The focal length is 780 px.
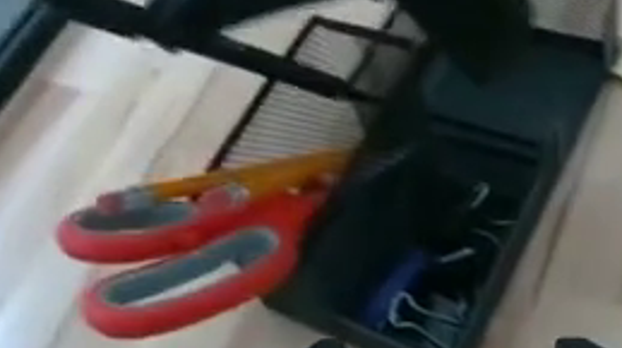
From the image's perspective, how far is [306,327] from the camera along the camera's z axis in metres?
0.37

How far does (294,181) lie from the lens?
0.994ft

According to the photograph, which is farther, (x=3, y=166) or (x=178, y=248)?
(x=3, y=166)

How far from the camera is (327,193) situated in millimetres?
310

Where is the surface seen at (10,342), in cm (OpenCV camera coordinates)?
(-15.6, 8.9, 41.5)

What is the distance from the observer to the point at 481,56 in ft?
0.70

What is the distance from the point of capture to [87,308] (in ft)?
0.77

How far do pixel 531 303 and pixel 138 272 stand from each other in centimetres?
18.6

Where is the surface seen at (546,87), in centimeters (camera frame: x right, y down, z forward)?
(12.7, -4.6, 41.1)

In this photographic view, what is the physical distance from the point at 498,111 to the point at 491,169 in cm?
6.3

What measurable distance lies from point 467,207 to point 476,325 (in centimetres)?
6.1

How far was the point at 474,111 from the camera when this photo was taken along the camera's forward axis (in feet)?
1.37

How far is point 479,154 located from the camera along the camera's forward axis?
361 millimetres

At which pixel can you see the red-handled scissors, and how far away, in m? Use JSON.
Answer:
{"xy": [265, 234], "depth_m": 0.270}

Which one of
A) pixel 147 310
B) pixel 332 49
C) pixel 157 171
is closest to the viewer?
pixel 147 310

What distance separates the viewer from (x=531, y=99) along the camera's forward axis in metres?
0.41

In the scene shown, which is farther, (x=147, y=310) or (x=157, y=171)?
(x=157, y=171)

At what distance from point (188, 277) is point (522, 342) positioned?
6.52 inches
